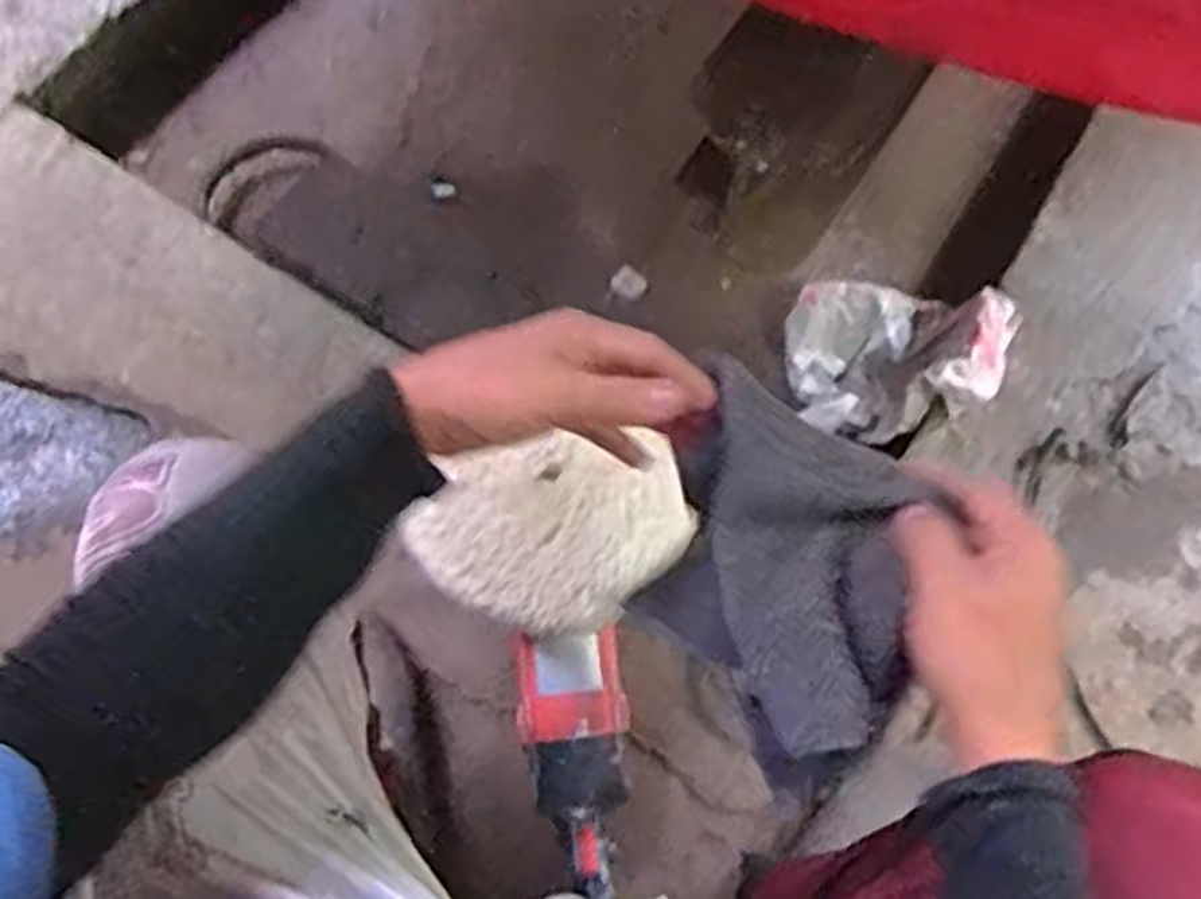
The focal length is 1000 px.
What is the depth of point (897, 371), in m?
1.002
